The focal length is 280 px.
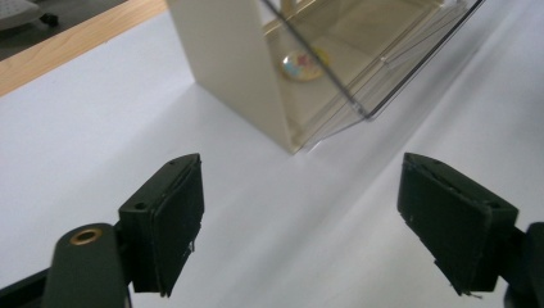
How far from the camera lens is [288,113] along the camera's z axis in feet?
0.796

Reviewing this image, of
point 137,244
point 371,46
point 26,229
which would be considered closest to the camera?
point 137,244

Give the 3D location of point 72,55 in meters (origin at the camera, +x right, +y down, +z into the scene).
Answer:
(-0.236, -0.116, 0.326)

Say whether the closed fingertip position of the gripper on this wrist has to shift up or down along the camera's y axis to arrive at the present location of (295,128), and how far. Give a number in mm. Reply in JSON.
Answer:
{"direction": "up", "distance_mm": 29}

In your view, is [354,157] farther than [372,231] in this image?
Yes

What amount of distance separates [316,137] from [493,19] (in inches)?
10.26

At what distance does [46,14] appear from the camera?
48.83 inches

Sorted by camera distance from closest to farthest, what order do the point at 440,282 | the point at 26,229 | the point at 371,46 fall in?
the point at 440,282 → the point at 26,229 → the point at 371,46

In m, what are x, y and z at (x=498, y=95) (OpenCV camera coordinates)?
(0.206, -0.053, 0.251)

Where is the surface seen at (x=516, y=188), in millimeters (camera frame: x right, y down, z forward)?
(181, 25, 204)

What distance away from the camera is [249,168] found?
220 millimetres

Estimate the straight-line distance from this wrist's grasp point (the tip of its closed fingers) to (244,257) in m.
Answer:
0.098

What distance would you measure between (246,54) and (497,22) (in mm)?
306

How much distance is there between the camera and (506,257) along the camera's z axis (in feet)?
0.212

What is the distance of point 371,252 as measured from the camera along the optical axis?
184 millimetres

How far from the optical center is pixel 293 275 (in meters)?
0.178

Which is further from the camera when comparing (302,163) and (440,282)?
(302,163)

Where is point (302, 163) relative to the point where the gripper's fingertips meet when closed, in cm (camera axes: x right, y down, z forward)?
(1.4, 0.0, 10.7)

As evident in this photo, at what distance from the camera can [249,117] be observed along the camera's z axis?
23.6cm

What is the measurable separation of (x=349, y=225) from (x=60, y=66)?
12.81 inches

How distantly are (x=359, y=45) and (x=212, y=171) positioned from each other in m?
0.200

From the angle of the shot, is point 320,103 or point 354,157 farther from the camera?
point 320,103

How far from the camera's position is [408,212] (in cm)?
8.9

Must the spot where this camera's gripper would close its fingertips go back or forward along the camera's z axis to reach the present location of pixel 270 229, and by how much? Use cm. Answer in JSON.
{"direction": "forward", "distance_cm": 8.1}

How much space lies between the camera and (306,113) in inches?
9.54

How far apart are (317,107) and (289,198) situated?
88 millimetres

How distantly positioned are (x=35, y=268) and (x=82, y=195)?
54 mm
